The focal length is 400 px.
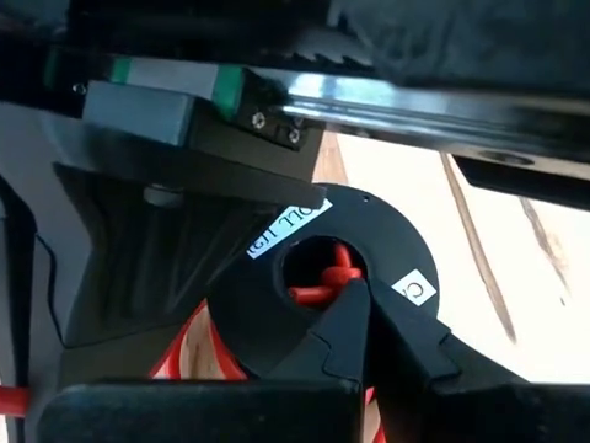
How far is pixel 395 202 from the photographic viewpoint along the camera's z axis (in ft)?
0.504

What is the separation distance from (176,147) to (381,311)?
0.050 meters

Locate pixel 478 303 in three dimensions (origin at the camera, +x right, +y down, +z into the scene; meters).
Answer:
(0.062, 0.028, 0.130)

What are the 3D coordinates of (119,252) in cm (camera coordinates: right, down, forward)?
(-3.2, 0.6, 7.5)

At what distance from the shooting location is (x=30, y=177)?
6.5cm

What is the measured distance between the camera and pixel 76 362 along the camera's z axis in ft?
0.262

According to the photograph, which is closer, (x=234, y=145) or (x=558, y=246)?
(x=234, y=145)

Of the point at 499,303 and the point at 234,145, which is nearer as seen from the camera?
the point at 234,145

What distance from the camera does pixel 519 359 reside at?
119 millimetres

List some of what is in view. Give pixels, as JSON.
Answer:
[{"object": "red cord", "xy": [341, 262]}, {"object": "black ring", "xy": [294, 308]}]

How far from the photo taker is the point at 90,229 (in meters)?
0.067

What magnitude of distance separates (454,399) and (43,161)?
0.219ft

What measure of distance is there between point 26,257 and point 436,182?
13.8cm

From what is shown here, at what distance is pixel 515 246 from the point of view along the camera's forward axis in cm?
14.2

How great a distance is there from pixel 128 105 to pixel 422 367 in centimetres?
6.2

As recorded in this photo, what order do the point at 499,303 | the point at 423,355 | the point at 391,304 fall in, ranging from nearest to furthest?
the point at 423,355, the point at 391,304, the point at 499,303

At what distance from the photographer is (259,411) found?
3.5cm

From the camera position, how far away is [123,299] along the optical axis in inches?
3.19
